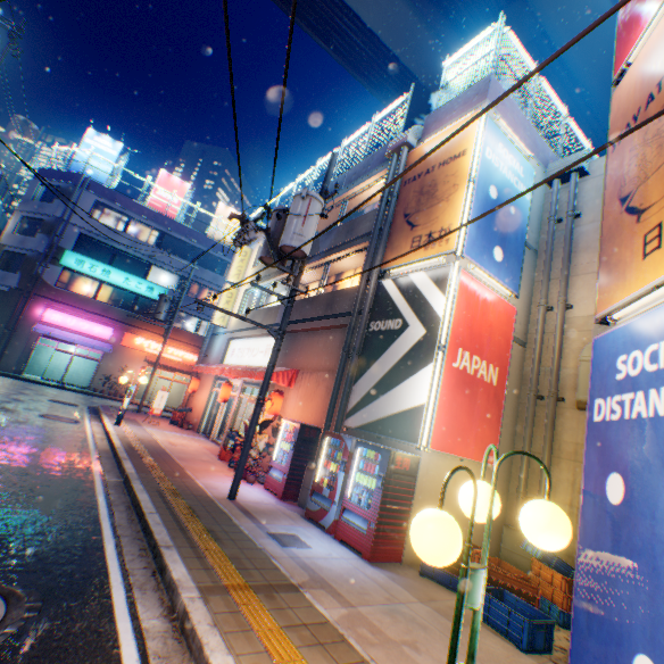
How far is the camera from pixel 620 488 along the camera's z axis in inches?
163

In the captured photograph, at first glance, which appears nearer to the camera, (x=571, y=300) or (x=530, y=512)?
(x=530, y=512)

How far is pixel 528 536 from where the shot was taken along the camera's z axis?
226 cm

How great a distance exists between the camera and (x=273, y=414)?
1227 centimetres

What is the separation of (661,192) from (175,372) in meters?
33.4

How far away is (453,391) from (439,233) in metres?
4.05

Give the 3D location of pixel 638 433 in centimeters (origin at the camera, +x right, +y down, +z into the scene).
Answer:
(336, 112, 402)

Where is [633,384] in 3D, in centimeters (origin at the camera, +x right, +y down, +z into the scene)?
(352, 62, 426)

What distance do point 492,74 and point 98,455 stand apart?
15.9m

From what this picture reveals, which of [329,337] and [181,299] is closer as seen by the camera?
[329,337]

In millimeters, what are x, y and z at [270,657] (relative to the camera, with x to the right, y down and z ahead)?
(-603, 3152, 3571)

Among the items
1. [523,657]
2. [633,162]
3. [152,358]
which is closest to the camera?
[523,657]

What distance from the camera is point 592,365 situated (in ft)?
17.3

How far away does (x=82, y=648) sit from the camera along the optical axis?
3.36 meters

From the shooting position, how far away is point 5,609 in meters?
3.58

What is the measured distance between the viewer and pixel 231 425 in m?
16.7

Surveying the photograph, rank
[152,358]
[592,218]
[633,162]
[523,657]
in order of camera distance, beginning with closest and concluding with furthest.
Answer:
1. [523,657]
2. [633,162]
3. [592,218]
4. [152,358]

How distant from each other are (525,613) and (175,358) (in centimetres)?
3117

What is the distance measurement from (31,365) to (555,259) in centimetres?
3571

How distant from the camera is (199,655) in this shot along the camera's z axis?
11.5 ft

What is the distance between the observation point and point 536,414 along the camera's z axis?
9642 mm

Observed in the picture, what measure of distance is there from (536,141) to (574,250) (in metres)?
4.07

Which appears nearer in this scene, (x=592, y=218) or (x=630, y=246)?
(x=630, y=246)
